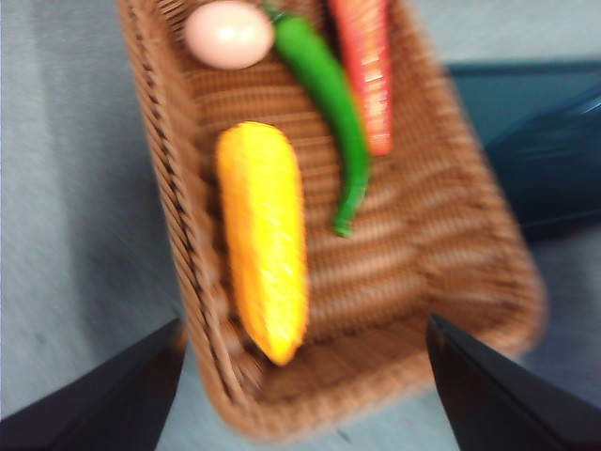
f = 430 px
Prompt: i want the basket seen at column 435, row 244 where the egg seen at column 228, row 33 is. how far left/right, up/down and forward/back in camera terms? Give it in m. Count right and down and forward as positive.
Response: -0.137, -0.138, -0.007

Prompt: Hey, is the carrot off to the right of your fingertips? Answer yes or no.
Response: yes

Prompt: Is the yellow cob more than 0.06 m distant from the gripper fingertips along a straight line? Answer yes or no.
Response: yes

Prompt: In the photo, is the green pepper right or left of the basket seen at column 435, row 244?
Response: left

